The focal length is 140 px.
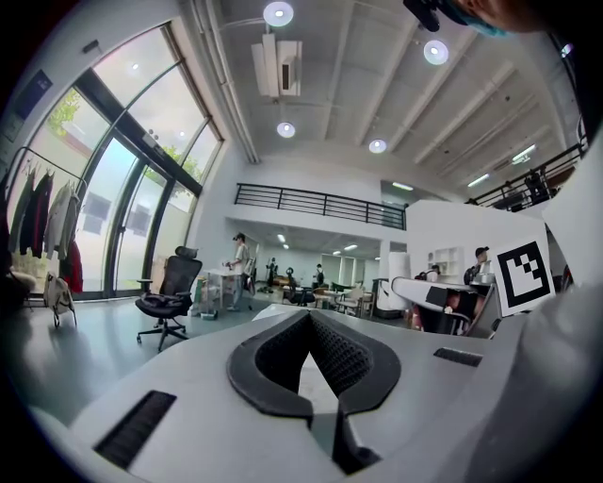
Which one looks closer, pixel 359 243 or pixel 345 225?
pixel 345 225

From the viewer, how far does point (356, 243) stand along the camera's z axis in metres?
5.504

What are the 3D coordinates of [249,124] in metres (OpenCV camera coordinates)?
(-1.897, -4.048, 3.906)

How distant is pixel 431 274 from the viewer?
2.491 m

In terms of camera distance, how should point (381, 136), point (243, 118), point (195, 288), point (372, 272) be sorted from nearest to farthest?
point (195, 288) → point (243, 118) → point (381, 136) → point (372, 272)

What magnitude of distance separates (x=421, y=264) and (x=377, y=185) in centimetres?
320.3

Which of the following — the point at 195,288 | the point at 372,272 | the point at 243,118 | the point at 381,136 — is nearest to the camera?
the point at 195,288

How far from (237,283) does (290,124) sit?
14.716ft

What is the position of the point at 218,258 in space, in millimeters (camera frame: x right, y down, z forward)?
(-2757, 528, 4140)

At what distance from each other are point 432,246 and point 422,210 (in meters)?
1.317

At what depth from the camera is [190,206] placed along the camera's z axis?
3.103 meters

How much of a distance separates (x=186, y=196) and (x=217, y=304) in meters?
2.720

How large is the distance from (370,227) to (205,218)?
16.198ft

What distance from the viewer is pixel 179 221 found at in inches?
109.09

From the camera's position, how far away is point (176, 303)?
1.159m

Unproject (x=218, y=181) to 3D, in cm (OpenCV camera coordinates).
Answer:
(-250.4, -174.4, 359.7)

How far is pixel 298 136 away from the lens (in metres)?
4.804

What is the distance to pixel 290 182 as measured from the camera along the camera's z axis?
4789 mm

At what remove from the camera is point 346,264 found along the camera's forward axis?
24.718ft

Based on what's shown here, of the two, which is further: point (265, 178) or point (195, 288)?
point (265, 178)

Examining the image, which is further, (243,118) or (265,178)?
(265,178)

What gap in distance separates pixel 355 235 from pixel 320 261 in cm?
361.8

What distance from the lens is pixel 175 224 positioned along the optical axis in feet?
8.731
